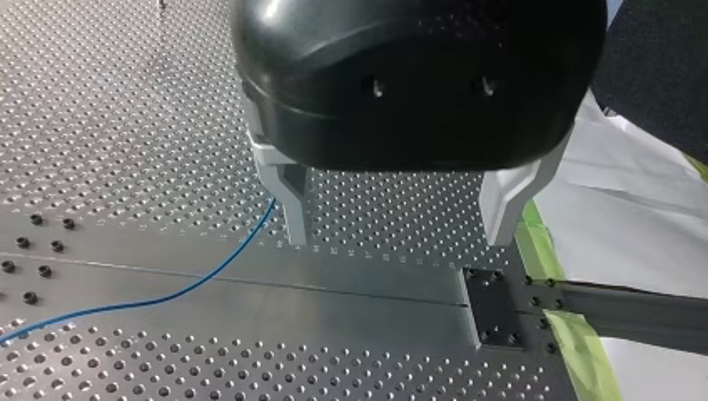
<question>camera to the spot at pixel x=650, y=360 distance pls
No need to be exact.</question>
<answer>55 centimetres.</answer>
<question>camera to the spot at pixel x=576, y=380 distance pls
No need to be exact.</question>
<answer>51 centimetres.</answer>
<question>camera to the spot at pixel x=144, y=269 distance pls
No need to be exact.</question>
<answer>49 centimetres.</answer>
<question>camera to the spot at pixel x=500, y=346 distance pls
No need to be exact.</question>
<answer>52 centimetres.</answer>
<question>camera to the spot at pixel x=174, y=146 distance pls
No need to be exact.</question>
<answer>62 centimetres.</answer>
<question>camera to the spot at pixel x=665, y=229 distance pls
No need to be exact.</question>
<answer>74 centimetres.</answer>
